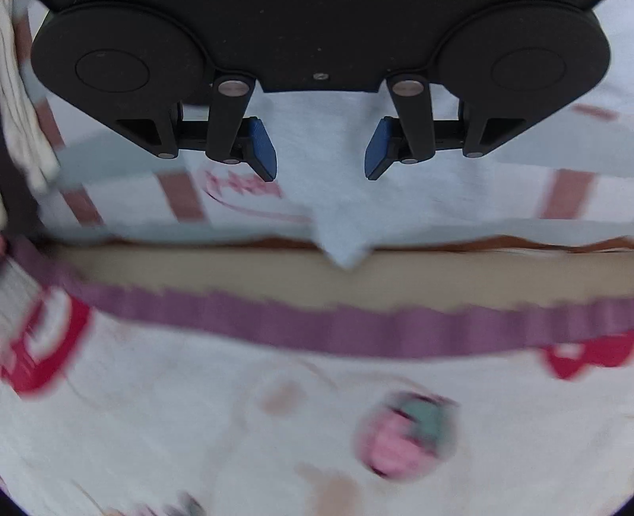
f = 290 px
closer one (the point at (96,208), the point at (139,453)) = point at (139,453)
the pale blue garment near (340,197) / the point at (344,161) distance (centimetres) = 3.8
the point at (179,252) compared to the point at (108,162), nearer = point at (108,162)
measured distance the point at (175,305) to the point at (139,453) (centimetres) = 14.8
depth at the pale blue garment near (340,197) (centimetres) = 26.6
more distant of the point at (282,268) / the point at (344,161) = point at (282,268)
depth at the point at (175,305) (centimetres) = 25.8
